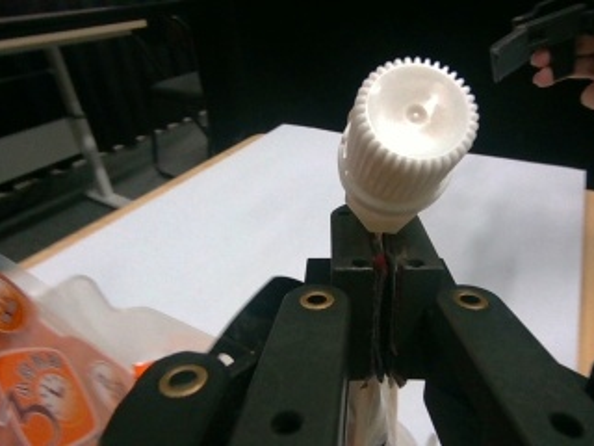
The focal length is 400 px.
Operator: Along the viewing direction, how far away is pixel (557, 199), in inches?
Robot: 18.7 in
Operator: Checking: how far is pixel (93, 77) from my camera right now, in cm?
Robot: 221.1 cm
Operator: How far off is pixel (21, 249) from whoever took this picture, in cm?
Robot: 164.1 cm
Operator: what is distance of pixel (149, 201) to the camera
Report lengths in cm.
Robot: 54.7 cm
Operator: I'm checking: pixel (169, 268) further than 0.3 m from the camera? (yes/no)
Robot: Yes
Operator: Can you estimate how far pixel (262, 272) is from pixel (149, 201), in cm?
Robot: 22.7 cm
